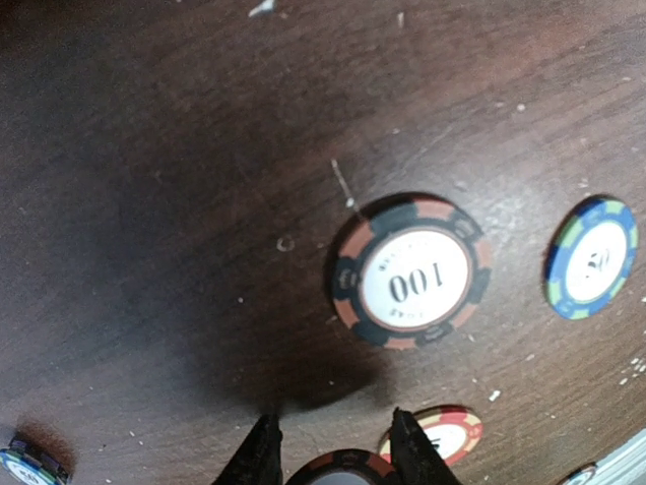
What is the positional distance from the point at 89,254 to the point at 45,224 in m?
0.016

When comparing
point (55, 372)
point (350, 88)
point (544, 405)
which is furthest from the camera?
point (544, 405)

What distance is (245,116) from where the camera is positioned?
65 millimetres

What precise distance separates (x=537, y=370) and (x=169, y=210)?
126 mm

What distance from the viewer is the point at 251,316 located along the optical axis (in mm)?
82

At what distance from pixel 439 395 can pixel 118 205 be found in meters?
0.107

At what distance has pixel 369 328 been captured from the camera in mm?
83

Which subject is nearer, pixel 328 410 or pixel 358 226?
pixel 358 226

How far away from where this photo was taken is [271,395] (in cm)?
9.3

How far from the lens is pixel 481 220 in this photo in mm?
76

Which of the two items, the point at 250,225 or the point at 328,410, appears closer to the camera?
the point at 250,225

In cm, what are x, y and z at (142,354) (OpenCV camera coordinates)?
(-5.2, 3.2, 8.6)

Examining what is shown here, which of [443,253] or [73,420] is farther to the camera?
[73,420]

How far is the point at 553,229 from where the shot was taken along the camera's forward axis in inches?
3.09

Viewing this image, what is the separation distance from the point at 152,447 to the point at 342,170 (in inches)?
4.75

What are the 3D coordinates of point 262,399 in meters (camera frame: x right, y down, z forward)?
(-0.018, 0.047, 0.094)

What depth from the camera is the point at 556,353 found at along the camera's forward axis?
97mm

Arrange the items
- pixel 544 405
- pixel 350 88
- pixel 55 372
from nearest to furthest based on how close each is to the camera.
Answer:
pixel 350 88 → pixel 55 372 → pixel 544 405

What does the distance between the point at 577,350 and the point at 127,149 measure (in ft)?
0.502

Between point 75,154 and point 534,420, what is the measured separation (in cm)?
18.3

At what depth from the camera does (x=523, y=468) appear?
0.131 m

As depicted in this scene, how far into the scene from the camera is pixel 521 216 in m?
0.076

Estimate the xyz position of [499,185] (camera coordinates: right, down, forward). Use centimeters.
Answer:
(4.2, -1.4, 7.3)
